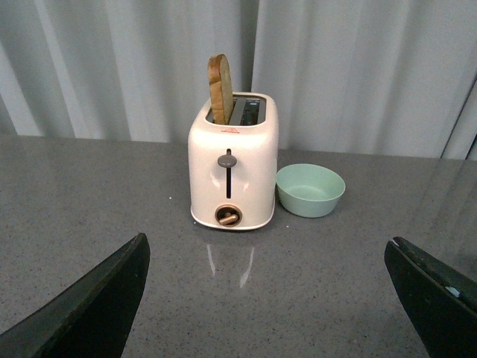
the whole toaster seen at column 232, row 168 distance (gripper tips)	29.8 cm
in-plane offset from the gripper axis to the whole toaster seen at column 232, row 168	1.5 cm to the left, then 11.1 cm down
